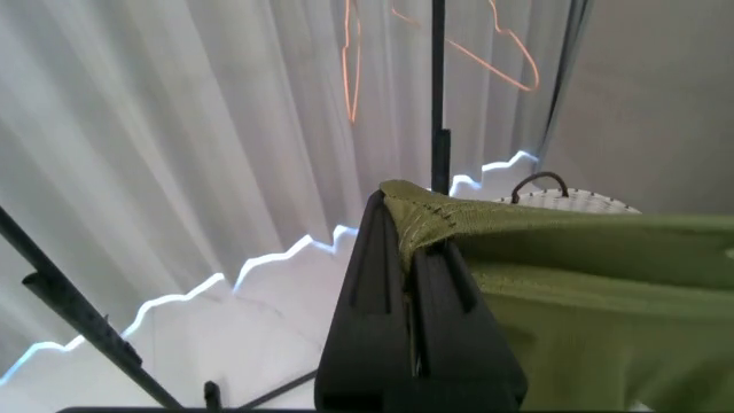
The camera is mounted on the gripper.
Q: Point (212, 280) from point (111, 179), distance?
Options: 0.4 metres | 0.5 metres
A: 0.5 metres
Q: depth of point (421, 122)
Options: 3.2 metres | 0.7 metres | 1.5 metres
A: 1.5 metres
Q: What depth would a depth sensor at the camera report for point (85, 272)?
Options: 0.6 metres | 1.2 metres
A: 1.2 metres
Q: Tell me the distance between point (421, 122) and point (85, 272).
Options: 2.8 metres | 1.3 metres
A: 1.3 metres
